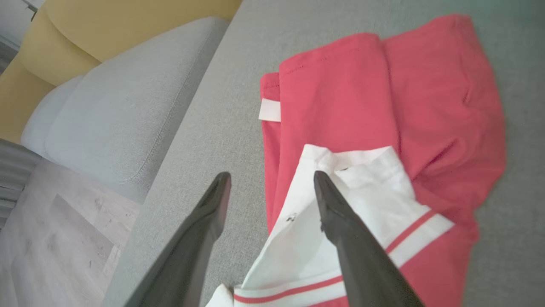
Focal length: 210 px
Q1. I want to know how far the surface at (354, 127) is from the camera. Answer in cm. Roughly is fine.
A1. 18 cm.

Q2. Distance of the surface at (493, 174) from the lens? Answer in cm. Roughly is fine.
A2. 14 cm.

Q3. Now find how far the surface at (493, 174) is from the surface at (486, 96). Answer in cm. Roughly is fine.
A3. 6 cm.

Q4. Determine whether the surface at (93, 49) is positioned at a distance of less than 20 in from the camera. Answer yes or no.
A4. No.

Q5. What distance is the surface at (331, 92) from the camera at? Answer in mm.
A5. 197 mm.

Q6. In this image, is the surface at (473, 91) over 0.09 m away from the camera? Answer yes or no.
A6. Yes.

